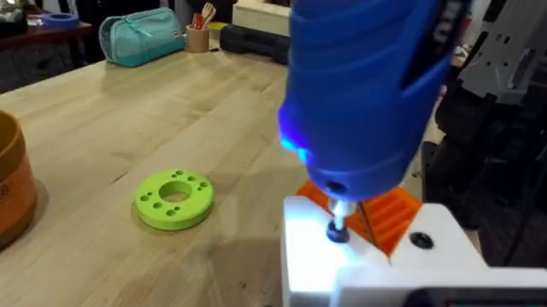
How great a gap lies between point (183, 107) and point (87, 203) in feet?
0.853

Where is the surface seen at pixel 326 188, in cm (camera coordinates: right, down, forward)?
(2.4, 1.4, 13.5)

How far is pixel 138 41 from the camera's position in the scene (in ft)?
2.219

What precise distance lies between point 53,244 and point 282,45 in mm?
672

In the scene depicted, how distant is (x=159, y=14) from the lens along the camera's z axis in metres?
0.748

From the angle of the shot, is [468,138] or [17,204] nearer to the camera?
[17,204]

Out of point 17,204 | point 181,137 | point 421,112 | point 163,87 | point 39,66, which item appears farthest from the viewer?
point 39,66

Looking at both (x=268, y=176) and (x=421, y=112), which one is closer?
(x=421, y=112)

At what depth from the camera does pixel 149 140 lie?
0.473 metres

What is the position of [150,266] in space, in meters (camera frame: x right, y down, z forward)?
(-0.117, 0.107, 0.303)

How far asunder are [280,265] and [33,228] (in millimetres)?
258

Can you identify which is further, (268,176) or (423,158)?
(423,158)

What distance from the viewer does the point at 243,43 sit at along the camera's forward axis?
2.724 feet

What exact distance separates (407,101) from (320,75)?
2.9 cm

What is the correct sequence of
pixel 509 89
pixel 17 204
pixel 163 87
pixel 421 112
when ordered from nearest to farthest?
pixel 421 112 < pixel 17 204 < pixel 509 89 < pixel 163 87

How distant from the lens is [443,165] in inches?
17.68

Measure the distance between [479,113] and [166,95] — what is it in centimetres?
51.3

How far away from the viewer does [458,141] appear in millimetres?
421

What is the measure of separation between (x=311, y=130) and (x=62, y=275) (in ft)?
0.960

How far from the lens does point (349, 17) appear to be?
0.301ft

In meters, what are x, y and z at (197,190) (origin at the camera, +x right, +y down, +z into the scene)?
(-0.088, 0.040, 0.370)

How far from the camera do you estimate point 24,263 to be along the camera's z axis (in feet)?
0.946

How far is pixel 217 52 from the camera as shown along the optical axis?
842 mm
